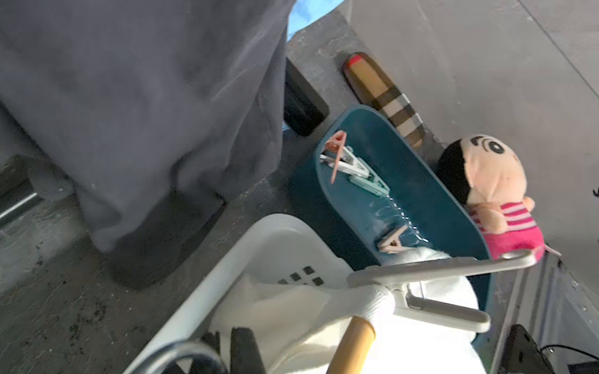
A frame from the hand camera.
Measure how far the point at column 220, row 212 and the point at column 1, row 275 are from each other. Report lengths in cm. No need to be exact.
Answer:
18 cm or so.
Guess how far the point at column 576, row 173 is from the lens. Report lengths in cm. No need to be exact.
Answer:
Approximately 67 cm.
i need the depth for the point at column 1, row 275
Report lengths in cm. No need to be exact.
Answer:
22 cm, roughly.
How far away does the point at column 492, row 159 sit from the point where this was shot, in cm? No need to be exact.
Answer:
I'd say 56 cm.
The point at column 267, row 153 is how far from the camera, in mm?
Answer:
Approximately 334 mm.
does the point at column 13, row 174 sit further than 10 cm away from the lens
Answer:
Yep.
